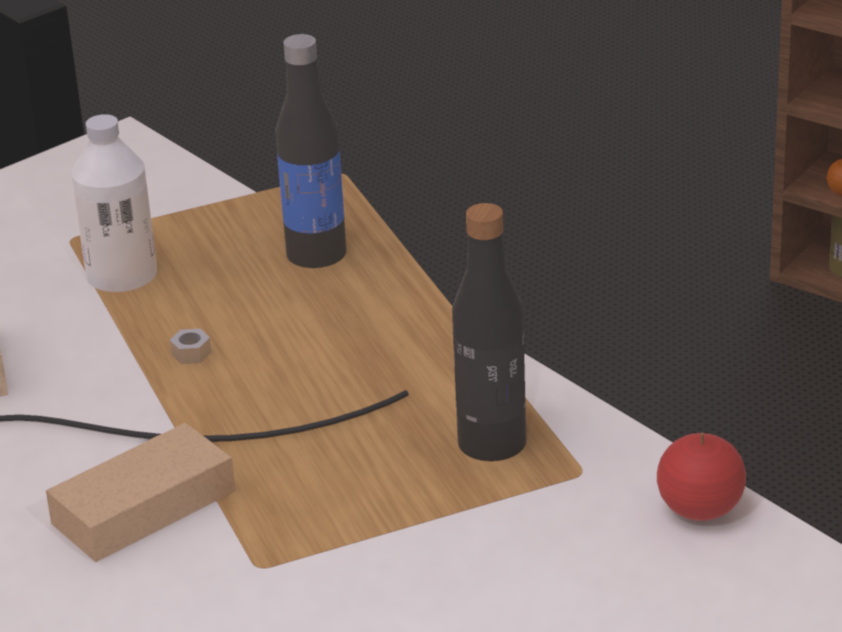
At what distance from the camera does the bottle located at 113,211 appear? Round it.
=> approximately 2.2 m
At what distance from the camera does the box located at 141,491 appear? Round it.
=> approximately 2.0 m
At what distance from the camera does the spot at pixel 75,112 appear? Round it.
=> approximately 3.4 m
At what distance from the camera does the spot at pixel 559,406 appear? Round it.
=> approximately 2.1 m
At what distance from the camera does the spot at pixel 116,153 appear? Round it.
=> approximately 2.2 m
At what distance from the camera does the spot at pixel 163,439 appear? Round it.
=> approximately 2.0 m
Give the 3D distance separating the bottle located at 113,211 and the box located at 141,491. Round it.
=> approximately 0.4 m
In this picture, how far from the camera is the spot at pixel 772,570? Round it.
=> approximately 1.9 m
